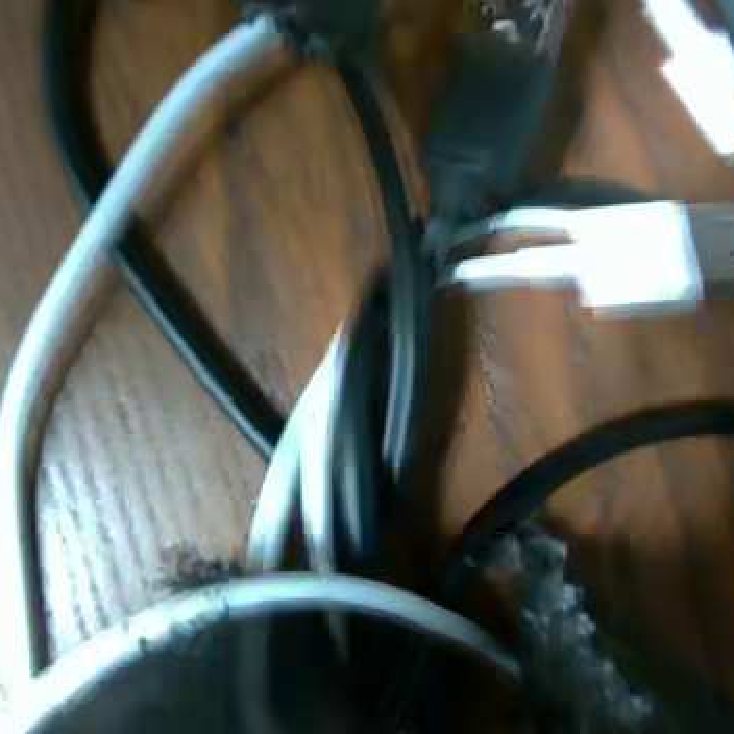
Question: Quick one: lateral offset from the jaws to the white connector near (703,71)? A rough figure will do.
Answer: Just about 5 cm right.

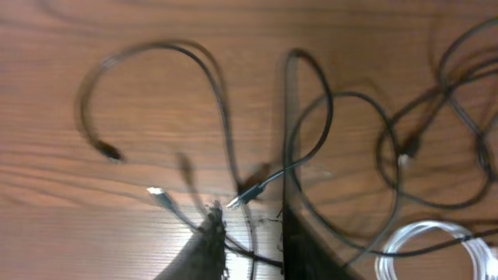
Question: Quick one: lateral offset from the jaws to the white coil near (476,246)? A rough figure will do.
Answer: Just about 23 cm right.

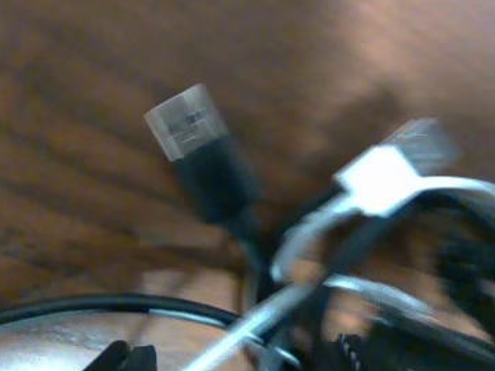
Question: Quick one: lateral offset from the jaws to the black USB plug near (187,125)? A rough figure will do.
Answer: Just about 1 cm left.

